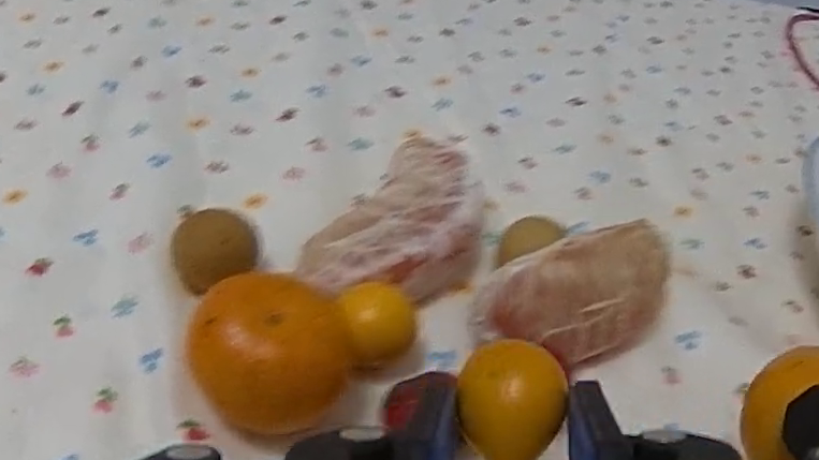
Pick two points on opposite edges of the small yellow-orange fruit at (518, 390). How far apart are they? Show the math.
True span ~ 2.3 cm
Edges: (469, 445), (551, 355)
Span in the image = sqrt((551 - 469)**2 + (445 - 355)**2) = 122 px
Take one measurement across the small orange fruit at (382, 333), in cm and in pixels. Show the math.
True span ~ 2.4 cm
Edges: (367, 281), (391, 363)
Span in the image = sqrt((391 - 367)**2 + (363 - 281)**2) = 85 px
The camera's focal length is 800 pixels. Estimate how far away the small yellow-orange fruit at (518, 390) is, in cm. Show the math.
Depth = focal length * true span / span in the image = 800 * 2.3 / 122 = 15.1 cm
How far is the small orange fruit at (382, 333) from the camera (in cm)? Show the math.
Depth = focal length * true span / span in the image = 800 * 2.4 / 85 = 22.6 cm
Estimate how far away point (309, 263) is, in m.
0.241
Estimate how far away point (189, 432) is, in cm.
18.9
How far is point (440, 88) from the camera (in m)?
0.359
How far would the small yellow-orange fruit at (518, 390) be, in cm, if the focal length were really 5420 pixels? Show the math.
Depth = focal length * true span / span in the image = 5420 * 2.3 / 122 = 102.2 cm
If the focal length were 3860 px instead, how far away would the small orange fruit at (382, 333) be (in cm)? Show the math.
Depth = focal length * true span / span in the image = 3860 * 2.4 / 85 = 109.0 cm
